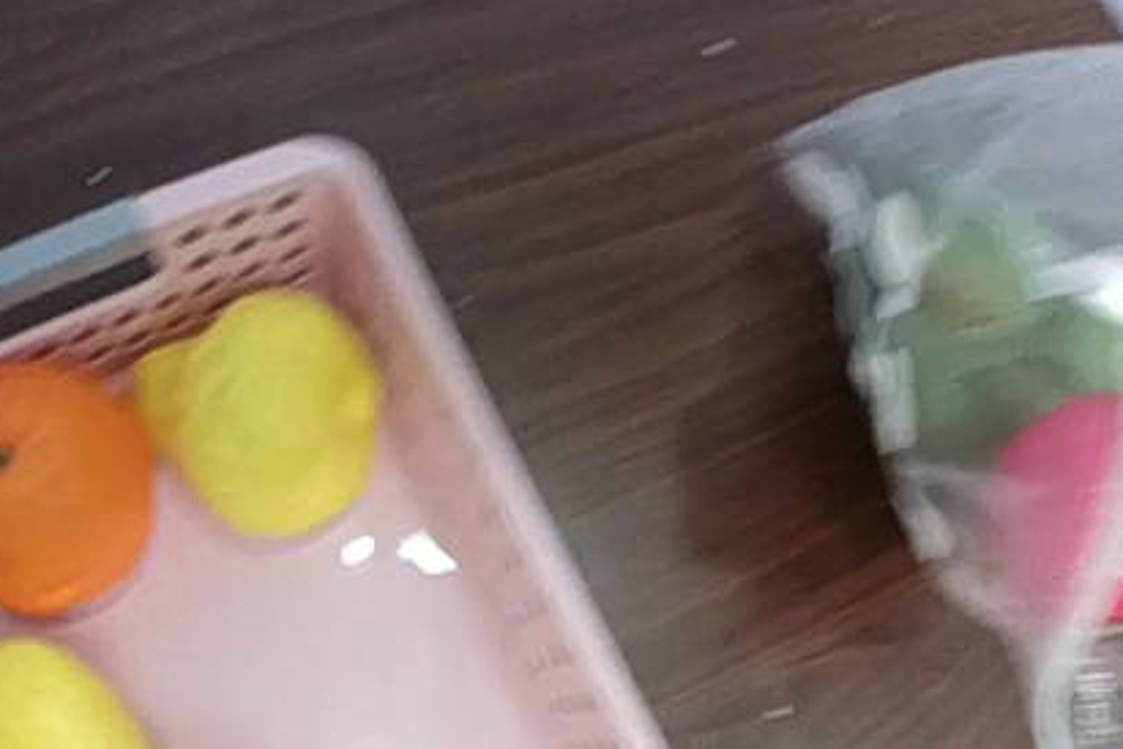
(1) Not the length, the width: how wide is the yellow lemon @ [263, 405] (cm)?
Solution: 6.5 cm
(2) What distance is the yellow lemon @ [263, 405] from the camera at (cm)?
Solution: 25.0 cm
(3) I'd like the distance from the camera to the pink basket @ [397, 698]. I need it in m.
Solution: 0.283 m
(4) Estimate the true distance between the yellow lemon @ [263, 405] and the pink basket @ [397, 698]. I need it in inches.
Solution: 4.3 in
